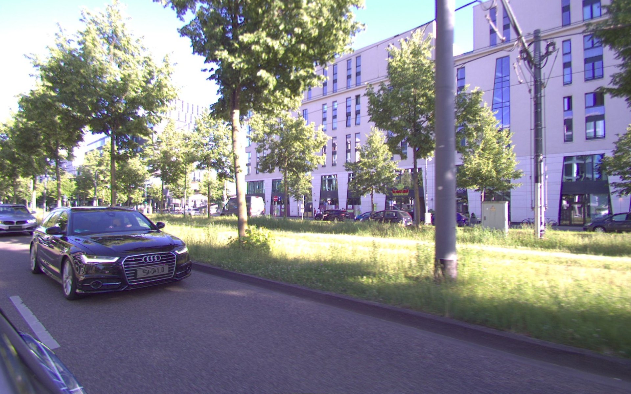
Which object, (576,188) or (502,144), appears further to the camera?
(576,188)

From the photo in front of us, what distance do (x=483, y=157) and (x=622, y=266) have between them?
65.0 ft

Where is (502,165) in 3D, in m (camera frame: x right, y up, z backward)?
(14.79, 2.25, -25.29)

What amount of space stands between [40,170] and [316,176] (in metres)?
36.2

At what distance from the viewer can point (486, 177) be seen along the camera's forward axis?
25400 mm

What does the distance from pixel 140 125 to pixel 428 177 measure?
116ft

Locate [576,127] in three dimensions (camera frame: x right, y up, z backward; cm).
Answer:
(2616, 653, -3226)

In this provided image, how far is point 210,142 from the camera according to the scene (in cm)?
3127

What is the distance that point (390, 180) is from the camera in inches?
1206

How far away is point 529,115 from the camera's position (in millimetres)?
34967

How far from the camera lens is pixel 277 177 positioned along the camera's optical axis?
200 ft

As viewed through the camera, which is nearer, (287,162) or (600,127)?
(287,162)

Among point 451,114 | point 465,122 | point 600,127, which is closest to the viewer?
point 451,114

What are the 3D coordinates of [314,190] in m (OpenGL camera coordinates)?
(0.70, 0.90, -54.76)

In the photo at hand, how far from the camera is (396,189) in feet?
147

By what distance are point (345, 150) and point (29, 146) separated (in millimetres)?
37915

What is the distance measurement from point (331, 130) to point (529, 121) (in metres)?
26.9

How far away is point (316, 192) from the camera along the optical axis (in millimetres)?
54468

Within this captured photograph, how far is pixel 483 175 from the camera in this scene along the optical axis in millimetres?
25021

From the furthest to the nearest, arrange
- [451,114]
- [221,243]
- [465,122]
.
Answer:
[465,122] → [221,243] → [451,114]

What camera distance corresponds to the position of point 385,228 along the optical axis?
16.9 metres

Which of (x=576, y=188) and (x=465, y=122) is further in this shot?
(x=576, y=188)

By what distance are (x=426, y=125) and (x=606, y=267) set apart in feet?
35.5
